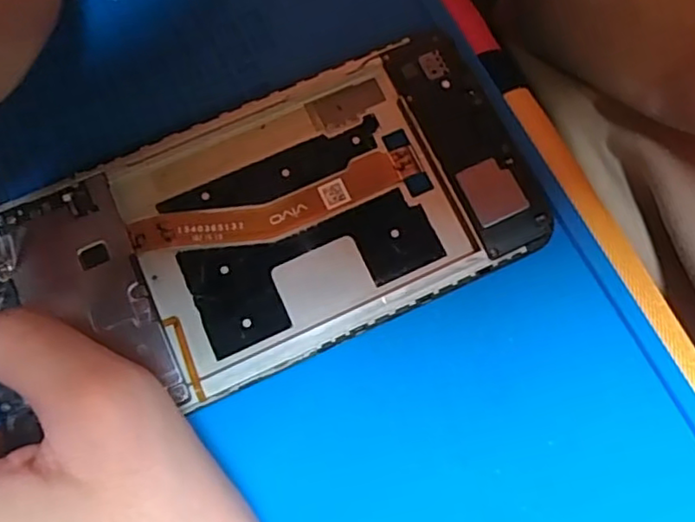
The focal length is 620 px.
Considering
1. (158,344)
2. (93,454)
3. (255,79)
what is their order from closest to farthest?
(93,454) < (158,344) < (255,79)

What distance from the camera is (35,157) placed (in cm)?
16.9

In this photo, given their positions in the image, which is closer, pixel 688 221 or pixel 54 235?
pixel 54 235

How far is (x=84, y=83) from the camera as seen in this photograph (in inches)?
6.93

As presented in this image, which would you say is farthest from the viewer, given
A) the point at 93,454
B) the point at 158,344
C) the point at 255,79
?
the point at 255,79

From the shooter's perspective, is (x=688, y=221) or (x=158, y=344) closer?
(x=158, y=344)

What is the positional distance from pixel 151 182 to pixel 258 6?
2.54 inches

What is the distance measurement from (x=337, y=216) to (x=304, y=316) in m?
0.03

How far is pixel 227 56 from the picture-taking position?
18.0 cm

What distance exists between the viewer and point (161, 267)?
16.5 cm

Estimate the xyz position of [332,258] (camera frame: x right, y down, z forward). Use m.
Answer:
(-0.004, -0.001, 0.168)

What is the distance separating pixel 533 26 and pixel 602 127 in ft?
0.24

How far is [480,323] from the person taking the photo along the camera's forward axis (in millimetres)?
172

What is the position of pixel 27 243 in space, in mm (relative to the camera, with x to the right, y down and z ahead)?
(-85, -5, 160)

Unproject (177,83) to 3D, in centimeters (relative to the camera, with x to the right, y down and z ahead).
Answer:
(-5.0, -5.2, 17.7)

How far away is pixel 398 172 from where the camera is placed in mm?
173

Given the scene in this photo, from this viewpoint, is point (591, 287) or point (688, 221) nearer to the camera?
point (591, 287)

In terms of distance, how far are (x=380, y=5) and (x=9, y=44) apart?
4.19 inches

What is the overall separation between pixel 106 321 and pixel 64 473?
0.05 m

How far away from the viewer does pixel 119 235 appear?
0.16 metres

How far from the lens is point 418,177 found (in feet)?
0.57

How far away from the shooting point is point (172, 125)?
174 mm
